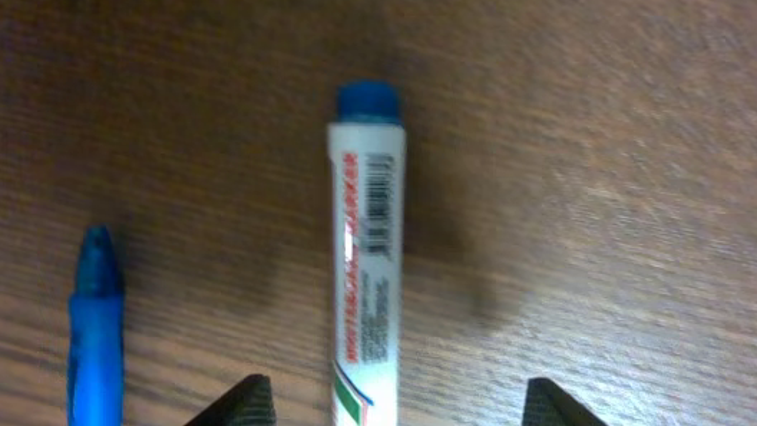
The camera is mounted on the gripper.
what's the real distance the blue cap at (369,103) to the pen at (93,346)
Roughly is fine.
Around 9 centimeters

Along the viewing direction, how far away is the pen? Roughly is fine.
Around 11 centimeters

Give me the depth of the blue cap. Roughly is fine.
Around 9 centimeters

